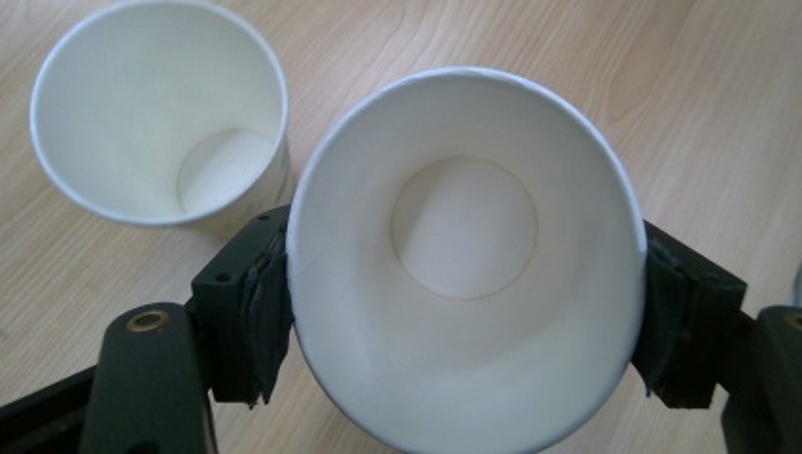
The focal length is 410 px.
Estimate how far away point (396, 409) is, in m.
0.085
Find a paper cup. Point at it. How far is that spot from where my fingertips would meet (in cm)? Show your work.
Where the fingertips would meet: at (437, 234), depth ≈ 11.2 cm
Paper cup: at (466, 241), depth ≈ 13.2 cm
Ahead = object depth - fingertip depth = 13.2 - 11.2 = 2.0 cm
Right of the fingertips ≈ 1.1 cm
Down from the fingertips ≈ 0.3 cm
Total distance = √(ahead² + right² + down²) = √(2.0² + 1.1² + 0.3²) = 2.3 cm
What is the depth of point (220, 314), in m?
0.068
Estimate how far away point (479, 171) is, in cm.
12.5
